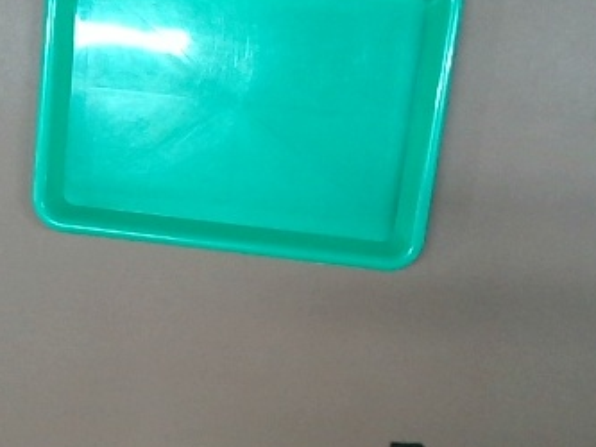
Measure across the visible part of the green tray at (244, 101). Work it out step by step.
True size ≈ 33.4 cm
Opposite edges: (43, 76), (442, 120)
Apparent size = √((442 − 43)² + (120 − 76)²) = 401 px
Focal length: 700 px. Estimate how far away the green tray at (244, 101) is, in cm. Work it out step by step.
Depth = focal length × true size / apparent size = 700 × 33.4 / 401 = 58.3 cm
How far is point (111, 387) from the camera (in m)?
0.651
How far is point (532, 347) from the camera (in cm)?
63.0
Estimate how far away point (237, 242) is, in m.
0.599
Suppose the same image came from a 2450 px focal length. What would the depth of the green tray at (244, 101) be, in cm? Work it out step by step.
Depth = focal length × true size / apparent size = 2450 × 33.4 / 401 = 204.1 cm
